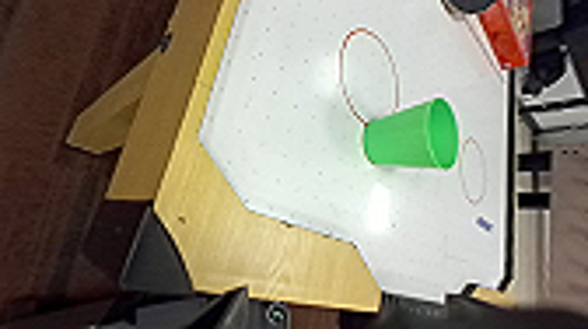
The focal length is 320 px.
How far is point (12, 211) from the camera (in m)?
0.742
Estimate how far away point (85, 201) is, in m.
0.834
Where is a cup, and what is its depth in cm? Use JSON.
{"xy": [414, 138], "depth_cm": 31.4}
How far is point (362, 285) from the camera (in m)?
0.327
